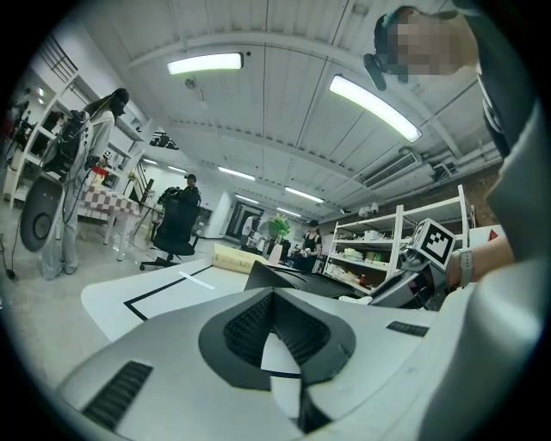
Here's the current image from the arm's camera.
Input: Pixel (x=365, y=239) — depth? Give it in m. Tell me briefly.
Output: That's 2.38 metres.
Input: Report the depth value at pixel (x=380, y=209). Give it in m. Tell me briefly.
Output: Pixel (x=380, y=209) sits about 2.91 metres away.
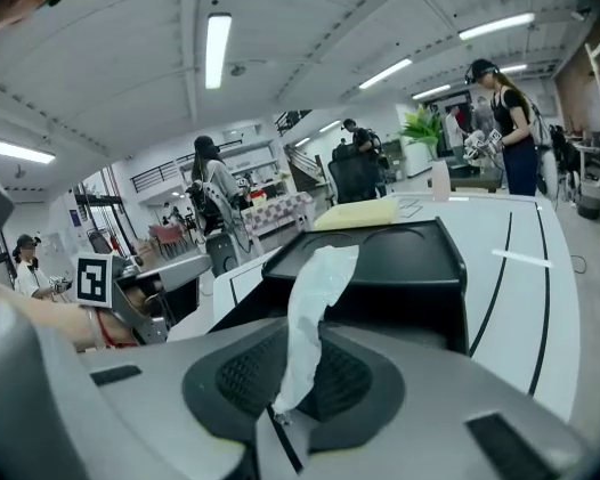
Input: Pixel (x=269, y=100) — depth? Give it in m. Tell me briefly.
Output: That's 3.34 metres.
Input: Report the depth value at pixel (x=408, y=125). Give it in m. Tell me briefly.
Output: Pixel (x=408, y=125) sits about 0.42 metres away.
